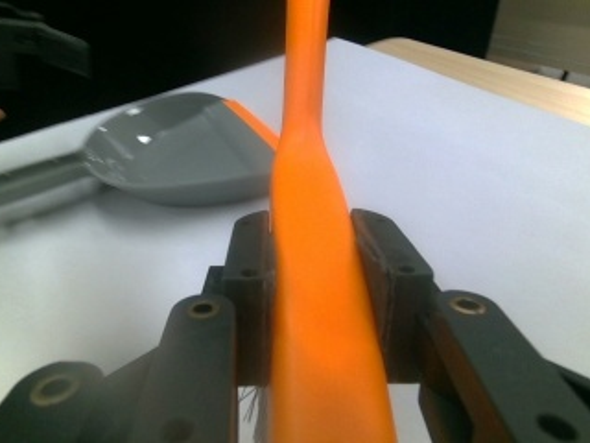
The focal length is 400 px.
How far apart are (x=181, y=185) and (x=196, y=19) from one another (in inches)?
23.46

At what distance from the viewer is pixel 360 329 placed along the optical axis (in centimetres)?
8.0

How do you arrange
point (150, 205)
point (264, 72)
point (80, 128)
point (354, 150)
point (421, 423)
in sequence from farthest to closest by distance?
point (264, 72)
point (80, 128)
point (354, 150)
point (150, 205)
point (421, 423)

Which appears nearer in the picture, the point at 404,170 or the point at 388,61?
the point at 404,170

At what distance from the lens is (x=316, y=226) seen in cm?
9.4

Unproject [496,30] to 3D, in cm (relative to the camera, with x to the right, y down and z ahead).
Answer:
(67.4, -64.0, 136.8)

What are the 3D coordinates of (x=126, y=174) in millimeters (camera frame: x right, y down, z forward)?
(-138, -38, 320)

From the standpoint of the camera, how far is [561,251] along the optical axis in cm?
21.2

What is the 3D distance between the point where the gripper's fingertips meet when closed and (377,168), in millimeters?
192

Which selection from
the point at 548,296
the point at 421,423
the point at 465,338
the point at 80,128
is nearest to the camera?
the point at 465,338

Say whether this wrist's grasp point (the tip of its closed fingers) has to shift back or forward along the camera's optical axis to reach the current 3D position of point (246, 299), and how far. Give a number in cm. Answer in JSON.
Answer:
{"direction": "back", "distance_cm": 3.7}

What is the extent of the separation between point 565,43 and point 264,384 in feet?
5.00

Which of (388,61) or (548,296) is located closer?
(548,296)

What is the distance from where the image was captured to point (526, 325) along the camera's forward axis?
182mm

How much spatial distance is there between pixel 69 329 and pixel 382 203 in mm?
197

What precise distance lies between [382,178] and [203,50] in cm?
61.2

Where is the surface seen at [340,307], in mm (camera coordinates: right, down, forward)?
(9, 17, 82)

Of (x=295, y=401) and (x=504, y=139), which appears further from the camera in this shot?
(x=504, y=139)

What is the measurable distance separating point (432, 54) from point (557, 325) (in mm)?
405

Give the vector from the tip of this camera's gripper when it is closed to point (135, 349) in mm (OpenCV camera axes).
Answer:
(-82, 57, 82)

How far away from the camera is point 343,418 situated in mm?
68

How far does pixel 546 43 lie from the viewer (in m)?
1.27

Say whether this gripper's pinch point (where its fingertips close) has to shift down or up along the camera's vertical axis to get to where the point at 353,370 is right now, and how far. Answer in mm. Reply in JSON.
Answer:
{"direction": "down", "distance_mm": 21}

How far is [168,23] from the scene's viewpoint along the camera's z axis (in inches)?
27.51

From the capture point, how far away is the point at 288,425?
6.7cm

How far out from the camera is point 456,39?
1.09 metres

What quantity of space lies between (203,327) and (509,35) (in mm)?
1589
